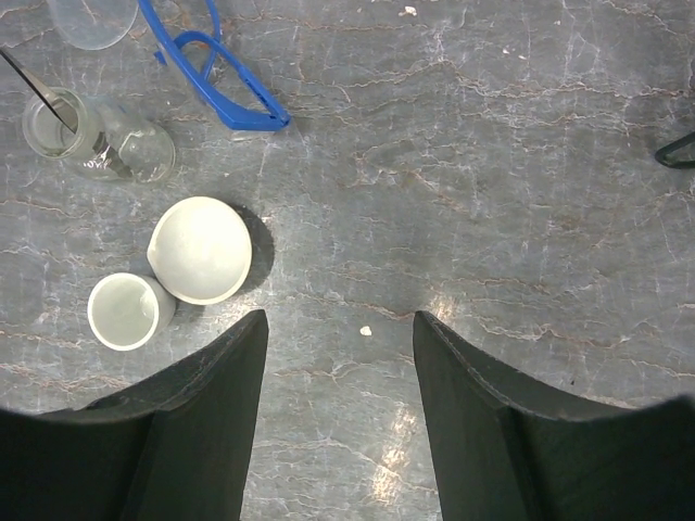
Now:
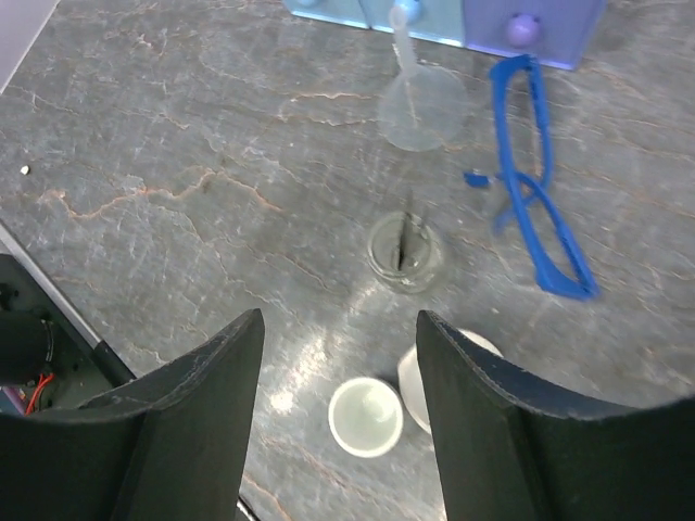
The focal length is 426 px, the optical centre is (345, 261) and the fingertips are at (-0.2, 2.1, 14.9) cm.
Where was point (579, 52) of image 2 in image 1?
out of view
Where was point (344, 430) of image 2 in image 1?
[107, 330]
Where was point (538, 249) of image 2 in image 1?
[211, 91]
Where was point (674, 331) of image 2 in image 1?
[371, 133]
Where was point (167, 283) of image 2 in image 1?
out of view
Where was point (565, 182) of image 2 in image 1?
[246, 33]
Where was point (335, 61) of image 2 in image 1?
out of view
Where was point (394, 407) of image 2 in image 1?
[151, 297]
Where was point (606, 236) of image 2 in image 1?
[295, 70]
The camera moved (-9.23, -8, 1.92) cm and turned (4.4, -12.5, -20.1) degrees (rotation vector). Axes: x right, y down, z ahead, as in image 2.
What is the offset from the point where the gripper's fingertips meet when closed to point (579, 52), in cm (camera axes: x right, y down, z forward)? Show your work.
Match in image 1: out of view, so can't triangulate
Depth by eye ~ 25.6 cm
Right of the camera ~ 14.2 cm
Down from the camera ~ -12.7 cm
Offset = (right, down, depth) - fingertips = (14.2, -12.7, 25.6) - (-0.2, 2.1, 14.9) = (14.4, -14.8, 10.7) cm
Is that point where the fingertips would close? no
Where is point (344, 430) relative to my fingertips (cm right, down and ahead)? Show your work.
Match in image 1: (107, 330)
Lens distortion: small
Without the rotation = (107, 330) rotated by (-4.4, 12.5, 20.1) degrees = (201, 291)
Parallax in x = 201 - 344 = -143 px
Pixels from centre = 201 - 345 = -144 px
Depth = (focal length * move right - pixels from centre * move ahead) / parallax = (426 * (-9.23) - (-144) * 1.92) / (-143) = (-3931.98 - (-276.48)) / (-143) = -3655.5 / (-143) = 25.6 cm
Right of the camera = (x - centre x) * depth / focal length = (344 - 345) * 25.6 / 426 = -0.1 cm
Down from the camera = (y - centre y) * depth / focal length = (430 - 261) * 25.6 / 426 = 10.2 cm
Offset = (right, down, depth) - fingertips = (-0.1, 10.2, 25.6) - (-0.2, 2.1, 14.9) = (0.1, 8.1, 10.7) cm
Is that point where the fingertips would close? no
